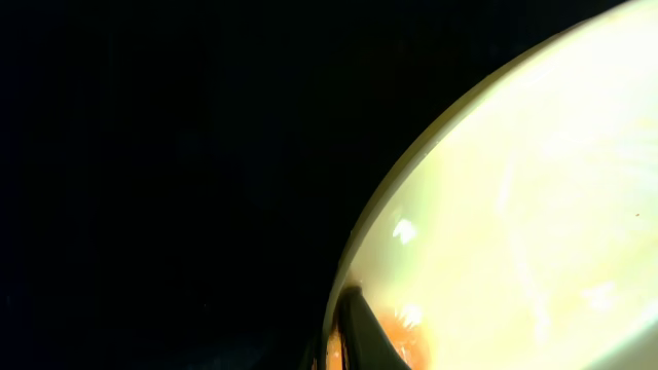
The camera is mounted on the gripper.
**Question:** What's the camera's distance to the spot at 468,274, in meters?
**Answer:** 0.124 meters

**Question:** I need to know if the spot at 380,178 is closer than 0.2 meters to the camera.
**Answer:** yes

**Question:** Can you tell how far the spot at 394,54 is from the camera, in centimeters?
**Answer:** 8.9 centimeters

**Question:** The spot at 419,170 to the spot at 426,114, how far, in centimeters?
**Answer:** 1.7 centimeters

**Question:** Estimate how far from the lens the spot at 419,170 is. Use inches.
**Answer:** 4.1 inches

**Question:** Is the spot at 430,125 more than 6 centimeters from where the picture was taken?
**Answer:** yes

